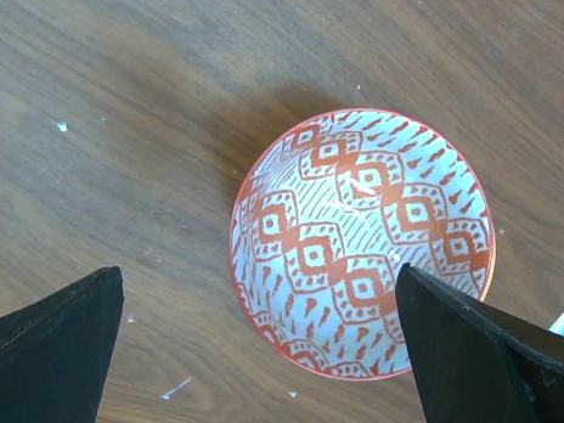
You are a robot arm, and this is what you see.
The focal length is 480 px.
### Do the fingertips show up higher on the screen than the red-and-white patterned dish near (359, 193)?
No.

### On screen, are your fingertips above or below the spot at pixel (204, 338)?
Above.

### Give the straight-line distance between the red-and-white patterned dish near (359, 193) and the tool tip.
11.6 cm.

